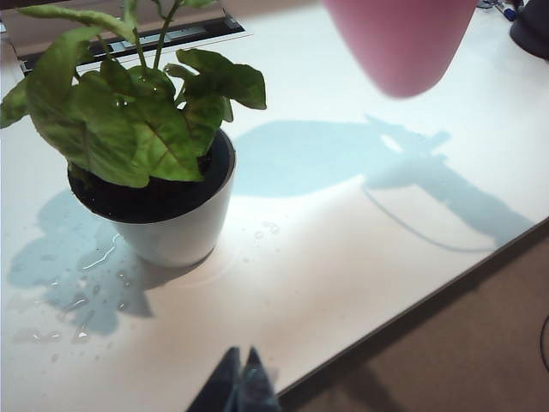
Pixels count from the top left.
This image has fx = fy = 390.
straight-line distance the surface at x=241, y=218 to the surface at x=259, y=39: 16.1 inches.
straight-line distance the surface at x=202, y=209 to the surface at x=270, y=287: 5.4 inches.
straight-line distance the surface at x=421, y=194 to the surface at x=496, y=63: 16.3 inches.
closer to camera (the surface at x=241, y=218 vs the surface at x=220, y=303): The surface at x=220, y=303.
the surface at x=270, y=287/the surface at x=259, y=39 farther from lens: The surface at x=259, y=39.
